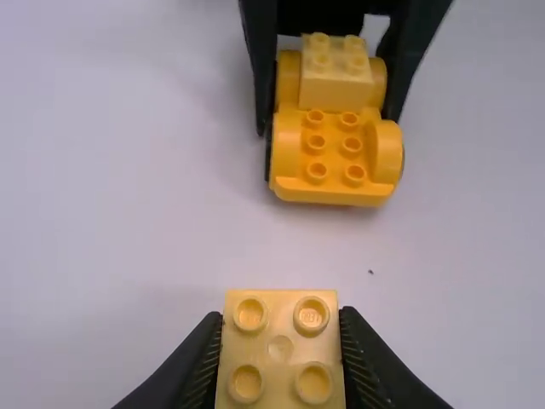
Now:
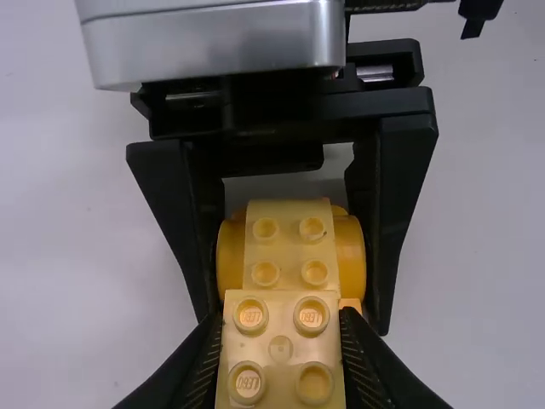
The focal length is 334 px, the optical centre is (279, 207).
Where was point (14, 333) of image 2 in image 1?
[119, 85]
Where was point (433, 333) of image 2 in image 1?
[428, 161]
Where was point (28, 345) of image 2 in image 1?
[129, 94]
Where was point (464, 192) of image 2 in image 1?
[475, 96]
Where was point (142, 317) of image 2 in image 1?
[216, 99]
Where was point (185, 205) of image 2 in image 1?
out of view
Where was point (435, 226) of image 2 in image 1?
[447, 108]
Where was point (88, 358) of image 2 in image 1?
[172, 111]
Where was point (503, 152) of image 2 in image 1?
[514, 82]
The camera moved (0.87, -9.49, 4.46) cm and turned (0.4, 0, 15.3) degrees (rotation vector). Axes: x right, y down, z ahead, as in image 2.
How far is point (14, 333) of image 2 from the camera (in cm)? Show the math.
Same point in image 1: (119, 85)
Lens distortion: small
Corrected for the turn = (119, 85) rotated by (-0.4, 0, -15.3) degrees = (93, 134)
Disparity in y = 134 − 333 = -199 px
Pixels from centre = 134 − 207 = -73 px
Depth = (focal length × move down − pixels from centre × move ahead) ÷ disparity = (334 × (-9.49) − (-73) × 4.46) ÷ (-199) = (-3169.66 − (-325.58)) ÷ (-199) = -2844.08 ÷ (-199) = 14.3 cm
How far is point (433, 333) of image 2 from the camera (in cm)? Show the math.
Same point in image 1: (428, 161)
Lens distortion: small
Corrected for the turn = (428, 161) rotated by (-0.4, 0, -15.3) degrees = (411, 126)
Disparity in y = 126 − 333 = -207 px
Pixels from centre = 126 − 207 = -81 px
Depth = (focal length × move down − pixels from centre × move ahead) ÷ disparity = (334 × (-9.49) − (-81) × 4.46) ÷ (-207) = (-3169.66 − (-361.26)) ÷ (-207) = -2808.4 ÷ (-207) = 13.6 cm
